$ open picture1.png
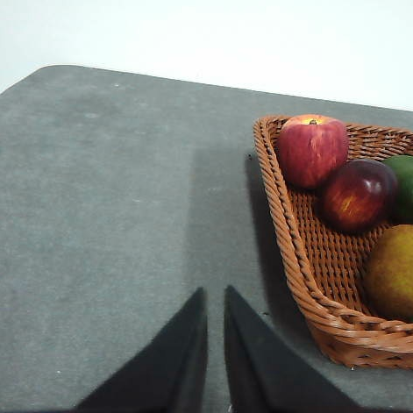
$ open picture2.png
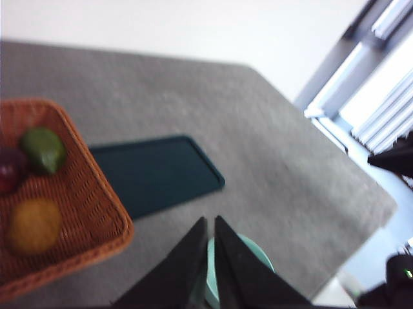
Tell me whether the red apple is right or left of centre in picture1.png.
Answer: right
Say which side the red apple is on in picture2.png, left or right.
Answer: left
